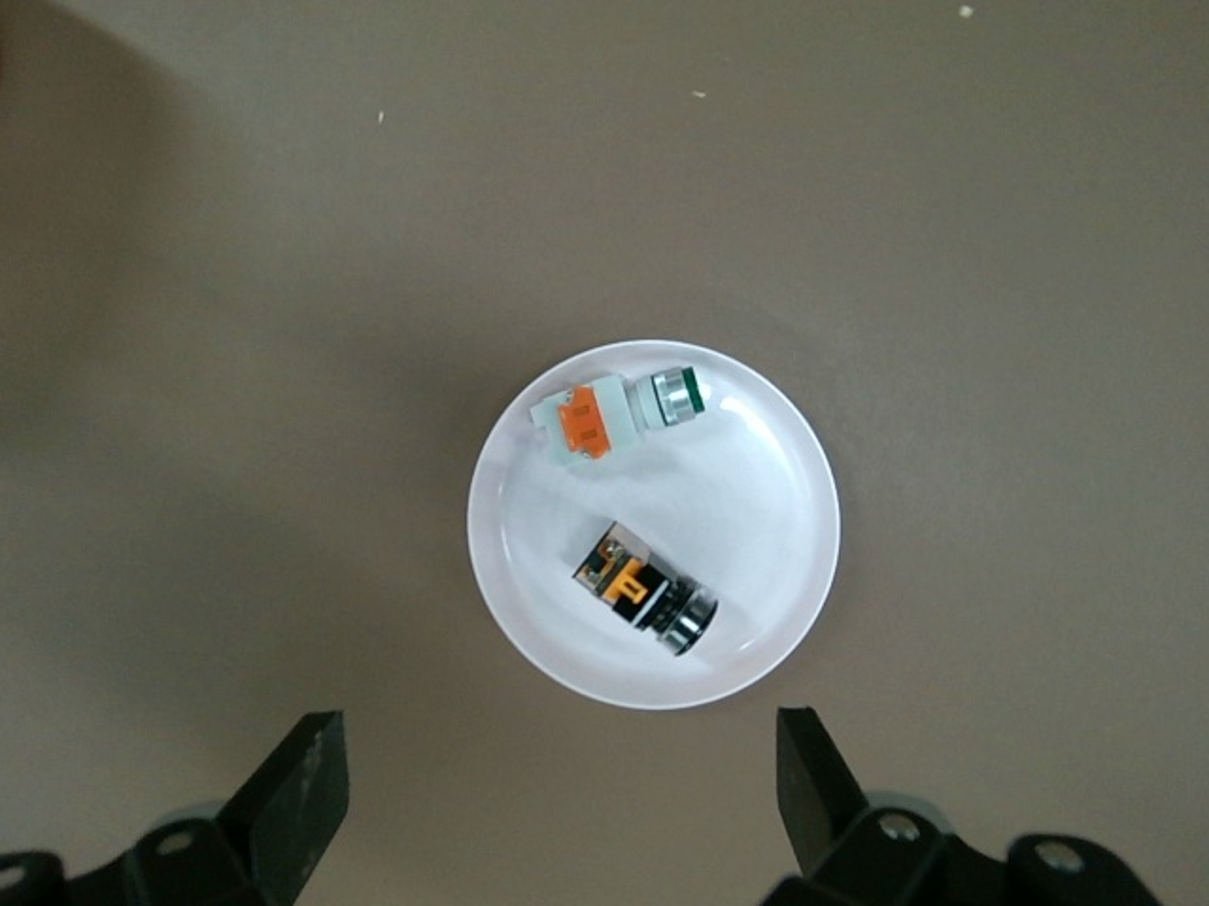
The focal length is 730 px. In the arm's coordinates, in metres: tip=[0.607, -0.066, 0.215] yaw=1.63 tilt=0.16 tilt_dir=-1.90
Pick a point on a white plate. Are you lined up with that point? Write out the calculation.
White plate: at (728, 491)
Spot straight below the gripper: (643, 557)
Error right in the image ≈ 0.041 m
Error up in the image ≈ 0.030 m
Image right, in the arm's axes = (cos(yaw), sin(yaw)) = (cos(1.63), sin(1.63)) = (-0.059, 0.998)
Image up, in the arm's axes = (-sin(yaw), cos(yaw)) = (-0.998, -0.059)
Move = error right × image right + error up × image up = 0.041 × (-0.059, 0.998) + 0.030 × (-0.998, -0.059) = (-0.032, 0.039) m
New position = tip + move = (0.607, -0.066) + (-0.032, 0.039) = (0.575, -0.027) m
Distance to move = √((-0.032)² + 0.039²) = 0.050 m
Lined up (within 0.02 m)? 0.050 ≥ 0.02, so no
